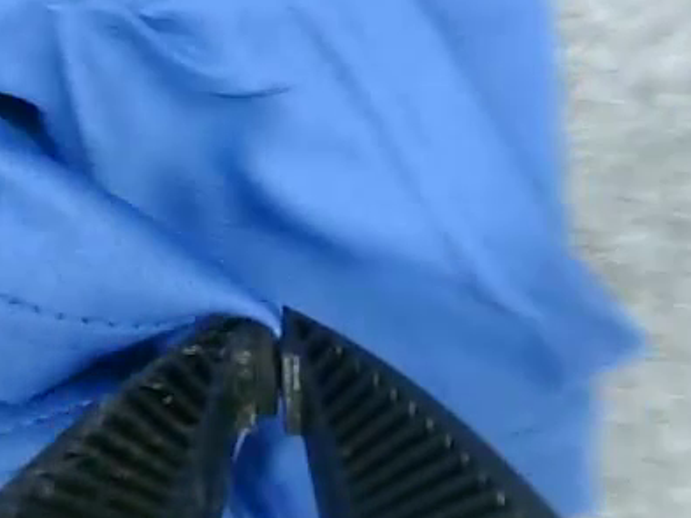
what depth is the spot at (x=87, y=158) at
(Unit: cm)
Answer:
Approximately 14.3 cm.
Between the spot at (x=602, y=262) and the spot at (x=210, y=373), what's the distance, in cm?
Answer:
Approximately 10.6 cm.
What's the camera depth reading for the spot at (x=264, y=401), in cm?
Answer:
Approximately 12.6 cm.
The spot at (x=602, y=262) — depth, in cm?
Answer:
Approximately 18.4 cm.
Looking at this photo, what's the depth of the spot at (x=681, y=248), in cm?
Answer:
Approximately 18.5 cm.
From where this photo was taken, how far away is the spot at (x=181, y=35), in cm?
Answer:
Approximately 13.8 cm.
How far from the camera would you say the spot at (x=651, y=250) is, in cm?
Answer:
Approximately 18.4 cm.
